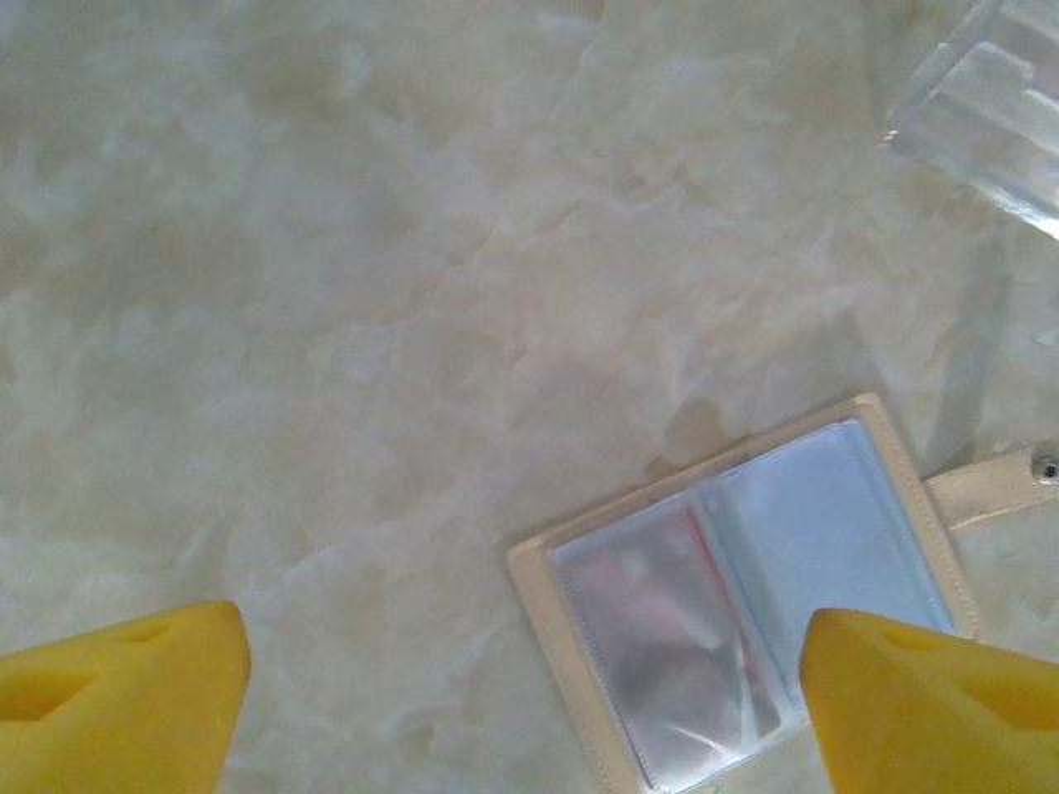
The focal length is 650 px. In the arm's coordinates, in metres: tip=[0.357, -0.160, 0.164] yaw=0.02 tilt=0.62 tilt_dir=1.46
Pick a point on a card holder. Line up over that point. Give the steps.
Card holder: at (670, 599)
Spot straight below the gripper: (484, 559)
Gap right in the image ≈ 0.070 m
Gap up in the image ≈ -0.014 m
Image right, in the arm's axes = (cos(yaw), sin(yaw)) = (cos(0.02), sin(0.02)) = (1.000, 0.020)
Image up, in the arm's axes = (-sin(yaw), cos(yaw)) = (-0.020, 1.000)
Move = gap right × image right + gap up × image up = 0.070 × (1.000, 0.020) + (-0.014) × (-0.020, 1.000) = (0.070, -0.013) m
Target = tip + move = (0.357, -0.160) + (0.070, -0.013) = (0.427, -0.173) m
Length of the move = √(0.070² + (-0.013)²) = 0.071 m
Lined up to begin with (within 0.02 m)? 0.071 ≥ 0.02, so no
